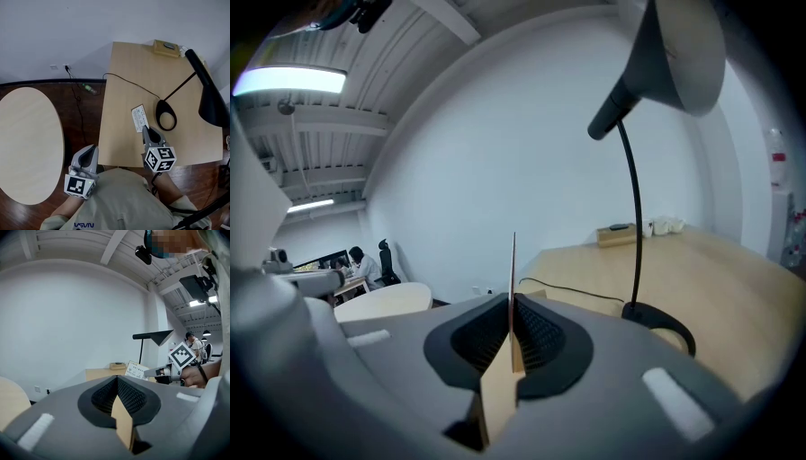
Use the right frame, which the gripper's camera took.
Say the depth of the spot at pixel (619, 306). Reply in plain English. That's 276 mm.
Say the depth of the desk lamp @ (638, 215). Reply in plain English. That's 199 mm.
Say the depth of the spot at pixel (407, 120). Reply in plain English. That's 1145 mm.
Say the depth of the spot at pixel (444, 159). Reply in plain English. That's 1056 mm.
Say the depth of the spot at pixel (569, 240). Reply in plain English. That's 836 mm.
